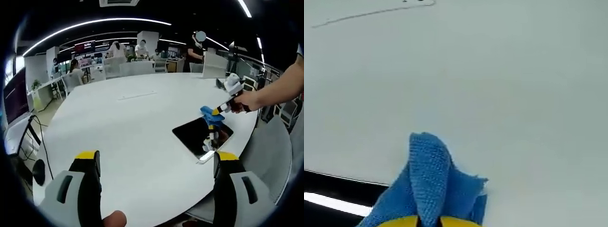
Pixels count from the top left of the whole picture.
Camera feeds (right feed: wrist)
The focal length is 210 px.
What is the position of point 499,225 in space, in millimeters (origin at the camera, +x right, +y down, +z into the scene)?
(33, 76, 130)

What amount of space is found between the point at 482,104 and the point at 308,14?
1.908 feet

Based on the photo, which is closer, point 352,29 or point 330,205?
point 330,205

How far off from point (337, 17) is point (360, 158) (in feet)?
1.250

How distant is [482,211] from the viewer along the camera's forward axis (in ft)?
0.436

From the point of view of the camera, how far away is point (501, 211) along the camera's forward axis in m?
0.136

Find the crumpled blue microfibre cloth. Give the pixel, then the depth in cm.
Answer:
[427, 180], 10.9 cm

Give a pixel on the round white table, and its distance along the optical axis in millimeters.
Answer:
(536,79), 219 millimeters

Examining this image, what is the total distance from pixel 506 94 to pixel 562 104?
0.199 ft

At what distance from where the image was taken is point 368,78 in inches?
9.13

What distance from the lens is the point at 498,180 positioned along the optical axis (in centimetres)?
15.1

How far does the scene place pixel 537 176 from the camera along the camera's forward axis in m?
0.152

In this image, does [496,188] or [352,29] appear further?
[352,29]

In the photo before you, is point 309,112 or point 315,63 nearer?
point 309,112

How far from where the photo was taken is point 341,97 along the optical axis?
8.43 inches

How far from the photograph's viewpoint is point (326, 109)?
0.670ft

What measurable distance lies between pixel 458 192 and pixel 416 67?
16.6 centimetres

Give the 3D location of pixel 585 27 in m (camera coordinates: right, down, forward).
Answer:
(0.241, -0.154, 0.307)

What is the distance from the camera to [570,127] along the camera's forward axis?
17.9 cm
